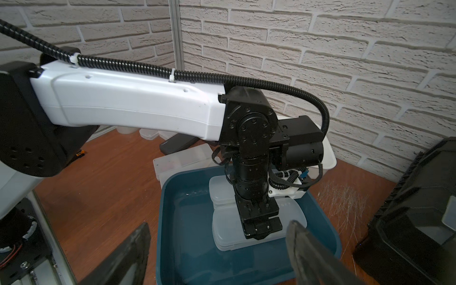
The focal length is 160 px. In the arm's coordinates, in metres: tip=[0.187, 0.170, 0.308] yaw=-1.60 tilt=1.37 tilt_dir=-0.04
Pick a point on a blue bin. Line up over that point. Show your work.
Blue bin: at (192, 262)
Spot straight below the gripper: below the image
Gap right in the image ≈ -0.045 m
Gap up in the image ≈ 0.072 m
Image right, in the arm's axes = (cos(yaw), sin(yaw)) = (cos(-1.60), sin(-1.60)) = (-0.029, -1.000)
Image up, in the arm's axes = (-sin(yaw), cos(yaw)) = (1.000, -0.029)
Move = gap right * image right + gap up * image up = -0.045 * (-0.029, -1.000) + 0.072 * (1.000, -0.029) = (0.073, 0.043) m
New position = tip + move = (0.187, 0.170) + (0.073, 0.043) = (0.260, 0.213) m
Distance to move = sqrt(0.073^2 + 0.043^2) = 0.085 m
Already lined up (within 0.02 m)? 0.085 >= 0.02, so no
